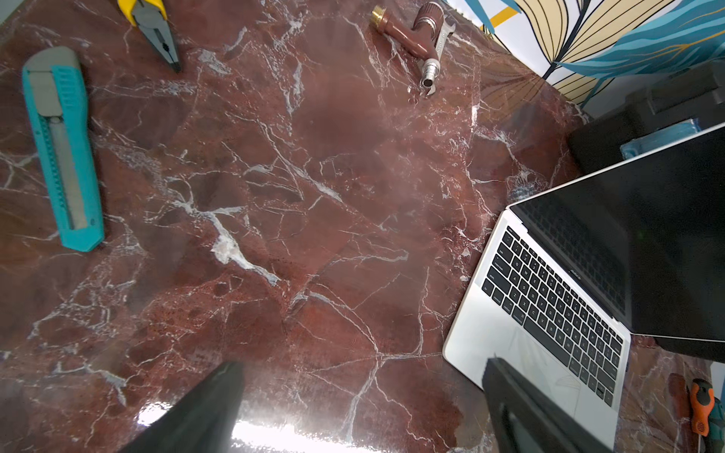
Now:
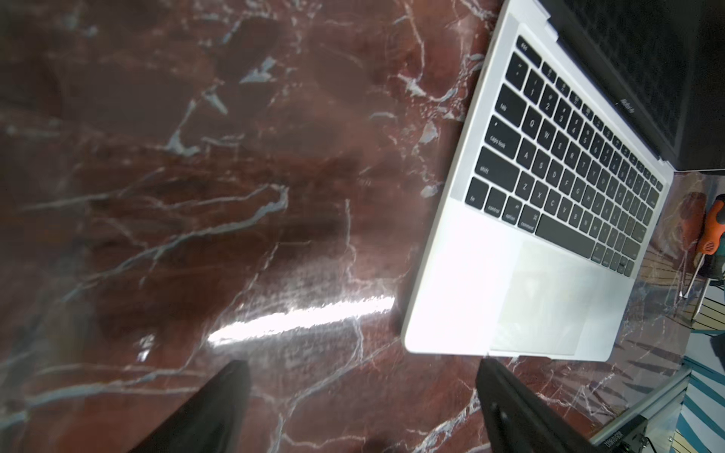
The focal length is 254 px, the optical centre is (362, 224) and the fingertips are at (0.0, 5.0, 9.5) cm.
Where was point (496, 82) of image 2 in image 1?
[498, 240]
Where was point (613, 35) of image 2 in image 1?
[561, 238]
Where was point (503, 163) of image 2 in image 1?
[502, 277]
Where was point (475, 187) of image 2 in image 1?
[487, 283]
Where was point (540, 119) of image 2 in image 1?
[521, 264]
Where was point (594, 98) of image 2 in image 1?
[553, 264]
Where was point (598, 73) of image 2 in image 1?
[554, 253]
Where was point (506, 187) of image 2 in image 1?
[504, 291]
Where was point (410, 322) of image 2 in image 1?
[448, 341]
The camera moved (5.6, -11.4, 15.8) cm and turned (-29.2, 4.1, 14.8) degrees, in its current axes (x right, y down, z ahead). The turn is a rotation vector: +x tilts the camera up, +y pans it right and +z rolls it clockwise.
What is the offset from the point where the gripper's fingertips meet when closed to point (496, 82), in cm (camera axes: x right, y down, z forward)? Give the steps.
Same point in image 1: (498, 240)
Lens distortion: small
Without the rotation = (498, 240) rotated by (29.2, -4.1, -14.8) degrees = (474, 67)
Disparity in x = 474 - 496 = -22 px
Pixels from centre = 474 - 362 = 112 px
Depth = (focal length * move right - pixels from centre * move ahead) / disparity = (254 * 5.6 - 112 * 15.8) / (-22) = (1422.4 - 1769.6) / (-22) = -347.2 / (-22) = 15.8 cm
Right of the camera ~ 8.3 cm
Down from the camera ~ -8.3 cm
From the fingertips = (right, down, depth) - fingertips = (8.3, -8.3, 15.8) - (0.0, 5.0, 9.5) = (8.3, -13.3, 6.3) cm
Between the fingers? no
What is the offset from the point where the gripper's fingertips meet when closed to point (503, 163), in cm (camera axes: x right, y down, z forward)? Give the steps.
Same point in image 1: (502, 277)
Lens distortion: small, but non-square pixels can throw off triangulation
Depth ~ 16.6 cm
Right of the camera ~ 9.3 cm
Down from the camera ~ -3.8 cm
From the fingertips = (right, down, depth) - fingertips = (9.3, -3.8, 16.6) - (0.0, 5.0, 9.5) = (9.3, -8.8, 7.1) cm
Between the fingers? no
